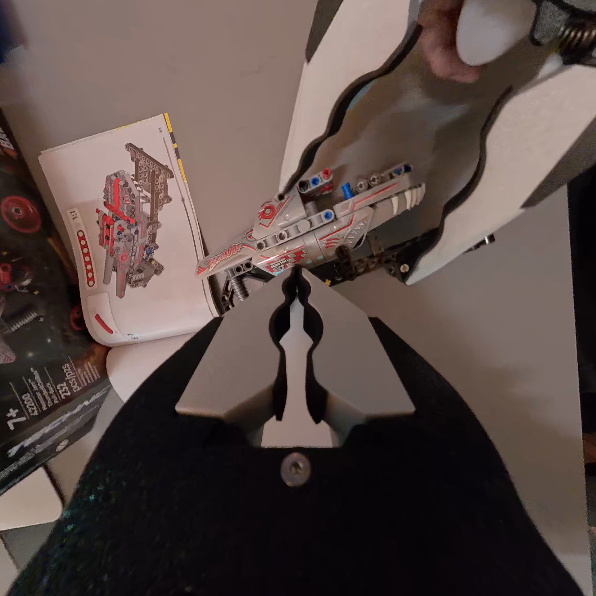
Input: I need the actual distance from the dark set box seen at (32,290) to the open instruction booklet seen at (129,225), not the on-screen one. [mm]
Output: 91
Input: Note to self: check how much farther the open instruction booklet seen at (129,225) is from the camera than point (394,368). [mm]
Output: 157
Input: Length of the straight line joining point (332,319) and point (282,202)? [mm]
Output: 98
